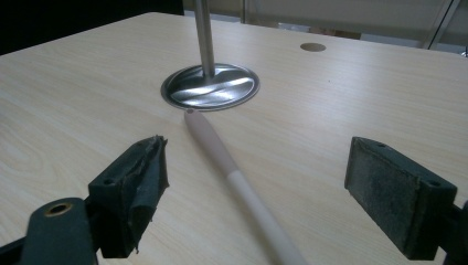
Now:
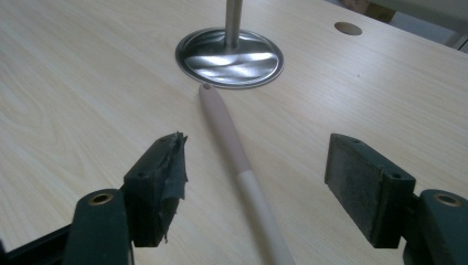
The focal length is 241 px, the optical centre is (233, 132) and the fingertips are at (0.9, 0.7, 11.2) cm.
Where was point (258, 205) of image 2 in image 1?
[252, 201]
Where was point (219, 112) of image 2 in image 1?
[204, 129]
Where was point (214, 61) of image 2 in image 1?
[197, 91]
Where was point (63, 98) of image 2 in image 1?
[61, 144]
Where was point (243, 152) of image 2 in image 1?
[230, 158]
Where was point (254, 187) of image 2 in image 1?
[244, 185]
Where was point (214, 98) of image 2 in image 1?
[198, 119]
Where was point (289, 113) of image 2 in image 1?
[272, 121]
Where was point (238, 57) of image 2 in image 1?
[219, 85]
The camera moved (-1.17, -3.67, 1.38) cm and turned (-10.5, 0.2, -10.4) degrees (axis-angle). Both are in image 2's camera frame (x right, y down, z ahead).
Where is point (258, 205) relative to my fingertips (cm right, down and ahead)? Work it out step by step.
Match in image 1: (252, 201)
Lens distortion: small
Corrected for the turn = (252, 201) rotated by (10.5, -0.2, 10.4) degrees = (242, 157)
Disparity in y = 157 - 205 = -48 px
Pixels from centre = 157 - 132 = 25 px
Depth = (focal length * move down - pixels from centre * move ahead) / disparity = (241 * (-3.67) - 25 * 1.38) / (-48) = (-884.47 - 34.5) / (-48) = -918.97 / (-48) = 19.1 cm
Right of the camera = (x - centre x) * depth / focal length = (258 - 233) * 19.1 / 241 = 2.0 cm
Down from the camera = (y - centre y) * depth / focal length = (205 - 132) * 19.1 / 241 = 5.8 cm
Offset = (right, down, depth) - fingertips = (2.0, 5.8, 19.1) - (0.9, 0.7, 11.2) = (1.1, 5.1, 7.9) cm
Between the fingers? no
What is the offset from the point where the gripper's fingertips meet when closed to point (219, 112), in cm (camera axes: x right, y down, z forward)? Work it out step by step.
Match in image 1: (204, 129)
Lens distortion: small
Corrected for the turn = (204, 129) rotated by (10.5, -0.2, 10.4) degrees = (208, 79)
Disparity in y = 79 - 112 = -33 px
Pixels from centre = 79 - 132 = -53 px
Depth = (focal length * move down - pixels from centre * move ahead) / disparity = (241 * (-3.67) - (-53) * 1.38) / (-33) = (-884.47 - (-73.14)) / (-33) = -811.33 / (-33) = 24.6 cm
Right of the camera = (x - centre x) * depth / focal length = (219 - 233) * 24.6 / 241 = -1.4 cm
Down from the camera = (y - centre y) * depth / focal length = (112 - 132) * 24.6 / 241 = -2.0 cm
Offset = (right, down, depth) - fingertips = (-1.4, -2.0, 24.6) - (0.9, 0.7, 11.2) = (-2.3, -2.7, 13.4) cm
Between the fingers? no
